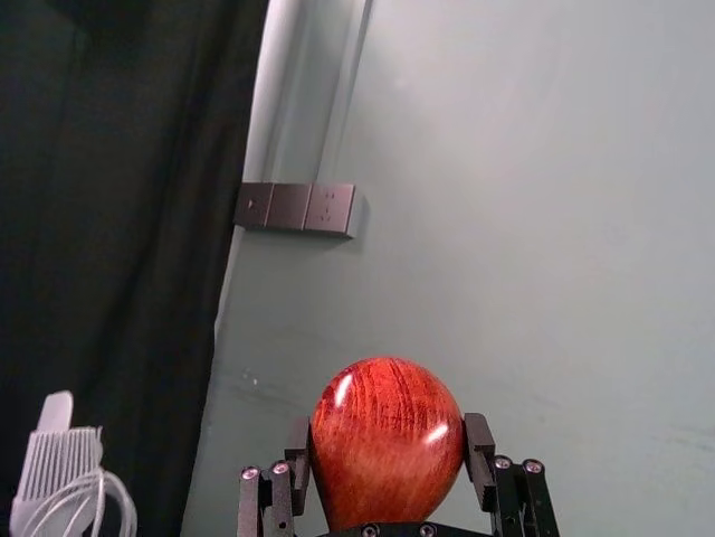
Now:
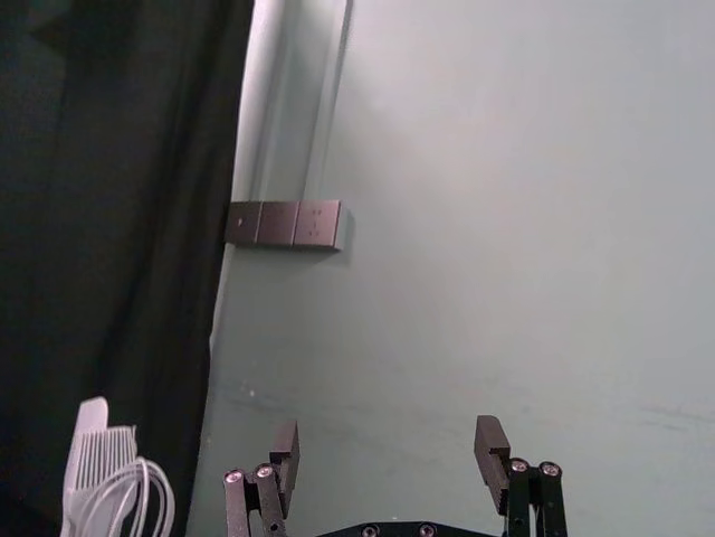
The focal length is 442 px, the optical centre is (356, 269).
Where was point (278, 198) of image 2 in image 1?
[291, 180]
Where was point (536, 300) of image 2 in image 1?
[560, 300]
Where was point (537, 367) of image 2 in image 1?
[557, 372]
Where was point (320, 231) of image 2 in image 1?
[332, 216]
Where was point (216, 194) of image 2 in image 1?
[226, 175]
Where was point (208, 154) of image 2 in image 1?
[220, 132]
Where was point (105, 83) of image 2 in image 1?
[114, 52]
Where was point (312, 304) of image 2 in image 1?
[321, 293]
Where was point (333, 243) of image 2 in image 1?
[345, 229]
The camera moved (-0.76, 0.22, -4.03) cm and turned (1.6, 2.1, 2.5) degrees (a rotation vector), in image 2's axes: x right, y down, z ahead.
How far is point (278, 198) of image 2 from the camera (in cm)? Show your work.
Match in image 1: (291, 180)
Lens distortion: small
Corrected for the turn = (291, 180) rotated by (-1.6, -2.1, -2.5) degrees = (271, 196)
Shift in x = 271 - 278 = -7 px, too small to triangulate
Depth ~ 89.8 cm
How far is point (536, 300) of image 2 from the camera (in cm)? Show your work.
Match in image 1: (560, 300)
Lens distortion: small
Corrected for the turn = (560, 300) rotated by (-1.6, -2.1, -2.5) degrees = (542, 303)
Shift in x = 542 - 536 = 6 px, too small to triangulate
Depth ~ 66.6 cm
